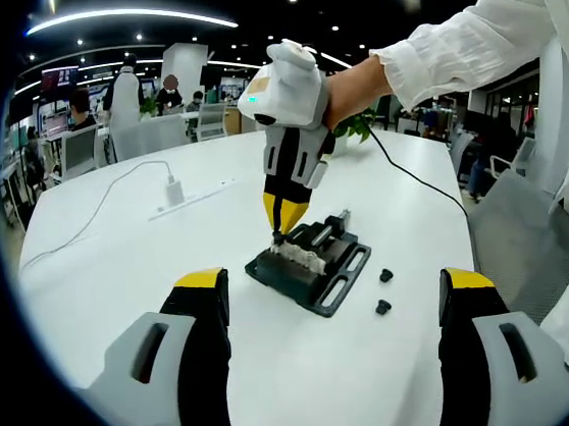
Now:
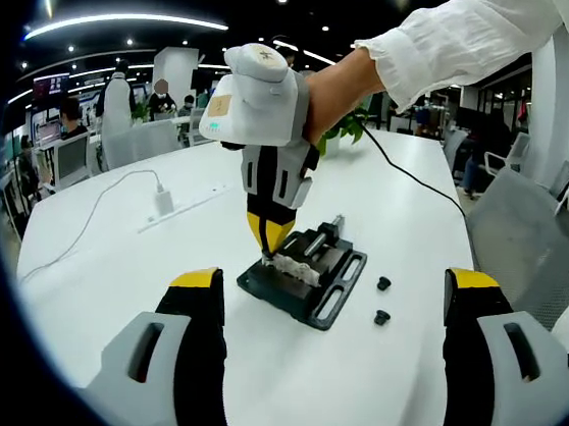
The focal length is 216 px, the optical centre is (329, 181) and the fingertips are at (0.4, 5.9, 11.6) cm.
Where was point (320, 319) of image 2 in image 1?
[324, 306]
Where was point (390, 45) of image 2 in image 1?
[397, 53]
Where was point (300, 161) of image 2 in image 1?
[319, 143]
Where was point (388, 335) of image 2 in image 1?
[389, 324]
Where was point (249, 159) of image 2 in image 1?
[272, 144]
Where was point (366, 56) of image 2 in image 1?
[377, 61]
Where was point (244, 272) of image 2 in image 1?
[252, 260]
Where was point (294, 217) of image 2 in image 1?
[308, 198]
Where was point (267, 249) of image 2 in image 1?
[279, 230]
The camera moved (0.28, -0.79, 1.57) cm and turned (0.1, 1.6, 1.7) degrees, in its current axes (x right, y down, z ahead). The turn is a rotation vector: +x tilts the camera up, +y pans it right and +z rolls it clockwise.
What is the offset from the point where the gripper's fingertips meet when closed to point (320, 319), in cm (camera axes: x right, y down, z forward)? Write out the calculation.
Same point in image 1: (324, 306)
Lens distortion: too large to triangulate
Depth by eye ≈ 21.0 cm
Right of the camera ≈ -1.0 cm
Down from the camera ≈ 15.7 cm
From the fingertips = (right, down, depth) - fingertips = (-1.0, 15.7, 21.0) - (0.4, 5.9, 11.6) = (-1.4, 9.8, 9.4) cm
Is that point where the fingertips would close? no
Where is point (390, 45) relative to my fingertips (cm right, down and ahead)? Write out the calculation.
Same point in image 1: (397, 53)
Lens distortion: too large to triangulate
Depth by eye ≈ 15.9 cm
Right of the camera ≈ 5.4 cm
Down from the camera ≈ -12.2 cm
From the fingertips = (right, down, depth) - fingertips = (5.4, -12.2, 15.9) - (0.4, 5.9, 11.6) = (5.0, -18.1, 4.3) cm
Is that point where the fingertips would close? no
